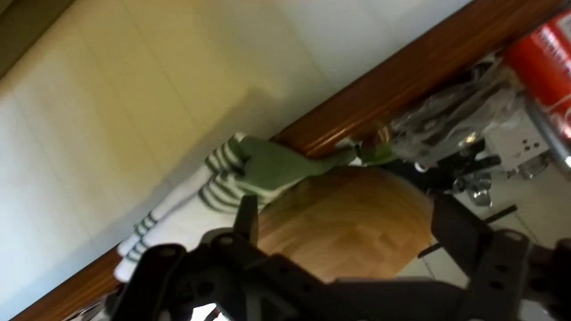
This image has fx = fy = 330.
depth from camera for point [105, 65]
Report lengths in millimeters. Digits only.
457
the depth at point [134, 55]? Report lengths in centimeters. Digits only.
44.3
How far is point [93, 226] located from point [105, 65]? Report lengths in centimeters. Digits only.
23.1
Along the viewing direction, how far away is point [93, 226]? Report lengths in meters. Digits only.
0.475
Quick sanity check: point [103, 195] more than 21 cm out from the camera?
Yep
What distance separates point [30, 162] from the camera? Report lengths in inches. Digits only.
20.1
